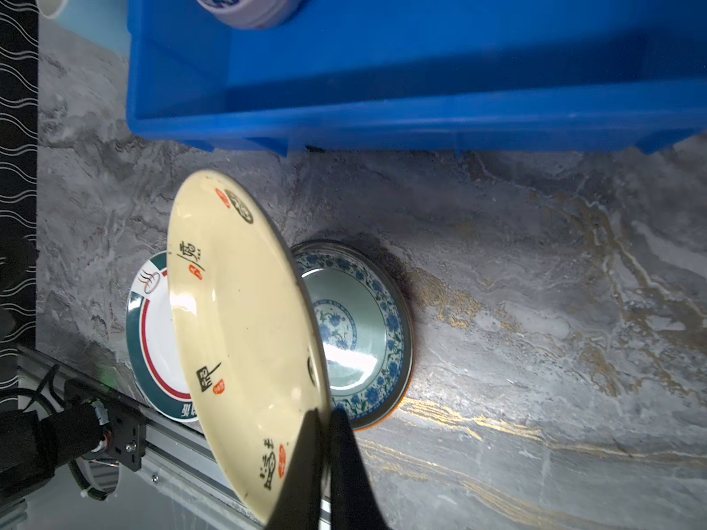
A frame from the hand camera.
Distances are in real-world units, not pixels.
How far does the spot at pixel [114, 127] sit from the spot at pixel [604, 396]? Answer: 59.3 centimeters
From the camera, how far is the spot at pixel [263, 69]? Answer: 28.5 centimeters
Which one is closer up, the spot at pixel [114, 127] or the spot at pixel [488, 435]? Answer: The spot at pixel [488, 435]
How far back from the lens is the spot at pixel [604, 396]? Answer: 20.5 centimeters
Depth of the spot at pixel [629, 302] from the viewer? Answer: 19.9 centimeters
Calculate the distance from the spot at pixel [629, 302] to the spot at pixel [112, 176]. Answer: 56.8 centimeters
